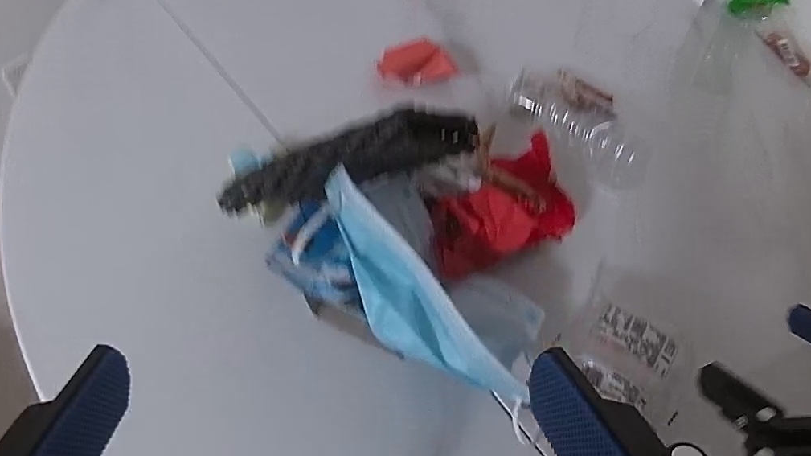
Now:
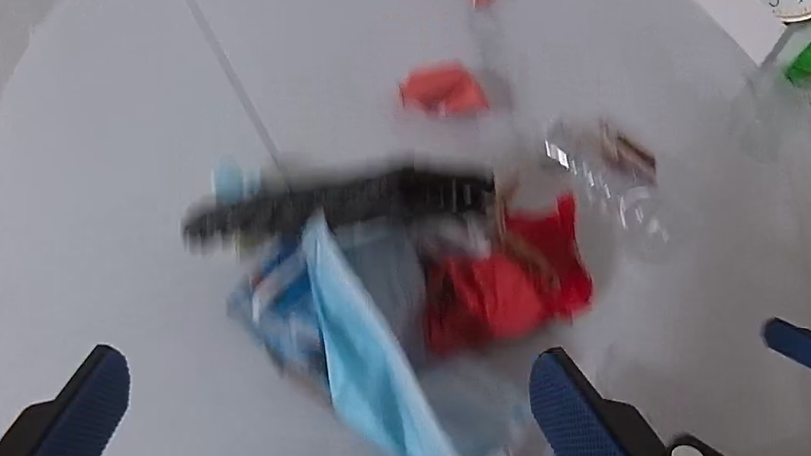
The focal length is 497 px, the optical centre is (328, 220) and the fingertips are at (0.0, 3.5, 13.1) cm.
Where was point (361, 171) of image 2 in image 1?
[372, 118]
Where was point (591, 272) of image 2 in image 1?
[571, 196]
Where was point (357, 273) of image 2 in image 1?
[377, 210]
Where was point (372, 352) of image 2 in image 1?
[400, 276]
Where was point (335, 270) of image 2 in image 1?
[359, 207]
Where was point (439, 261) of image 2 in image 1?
[439, 199]
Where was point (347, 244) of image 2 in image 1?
[363, 189]
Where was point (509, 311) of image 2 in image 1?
[507, 233]
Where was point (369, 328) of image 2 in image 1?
[396, 254]
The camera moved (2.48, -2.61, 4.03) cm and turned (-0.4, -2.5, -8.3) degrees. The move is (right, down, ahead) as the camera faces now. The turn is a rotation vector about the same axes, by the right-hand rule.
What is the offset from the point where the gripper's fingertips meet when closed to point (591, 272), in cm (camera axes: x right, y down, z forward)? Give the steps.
Match in image 1: (571, 196)
Lens distortion: too large to triangulate
Estimated depth ≈ 31.2 cm
Right of the camera ≈ 18.5 cm
Down from the camera ≈ 3.7 cm
Offset = (right, down, depth) - fingertips = (18.5, 3.7, 31.2) - (0.0, 3.5, 13.1) = (18.5, 0.2, 18.1) cm
Between the fingers? no
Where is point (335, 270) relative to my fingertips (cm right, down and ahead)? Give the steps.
Match in image 1: (359, 207)
Lens distortion: small
With the camera's turn undone = (359, 207) rotated by (0.4, 2.5, 8.3) degrees = (383, 210)
Disparity in y = 210 - 270 = -60 px
Pixels from centre = 210 - 220 = -10 px
Depth = (focal length × move down - pixels from centre × move ahead) / disparity = (497 × (-2.61) - (-10) × 4.03) / (-60) = (-1297.17 - (-40.3)) / (-60) = -1256.87 / (-60) = 20.9 cm
Right of the camera = (x - centre x) × depth / focal length = (335 - 328) × 20.9 / 497 = 0.3 cm
Down from the camera = (y - centre y) × depth / focal length = (270 - 220) × 20.9 / 497 = 2.1 cm
Offset = (right, down, depth) - fingertips = (0.3, 2.1, 20.9) - (0.0, 3.5, 13.1) = (0.3, -1.4, 7.8) cm
Between the fingers? no
